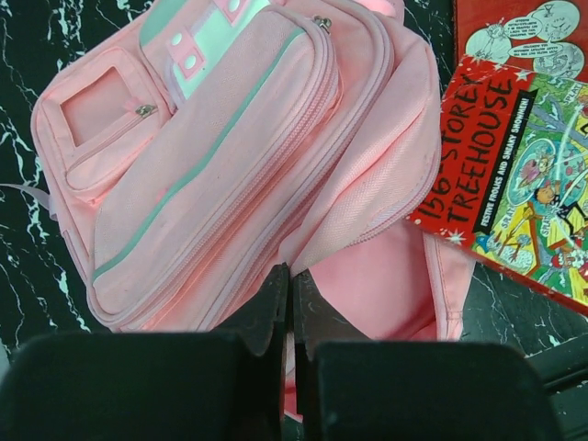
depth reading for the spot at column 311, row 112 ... 0.16 meters.
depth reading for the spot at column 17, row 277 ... 0.47 meters.
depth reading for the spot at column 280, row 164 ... 0.17 meters.
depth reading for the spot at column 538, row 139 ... 0.26 meters.
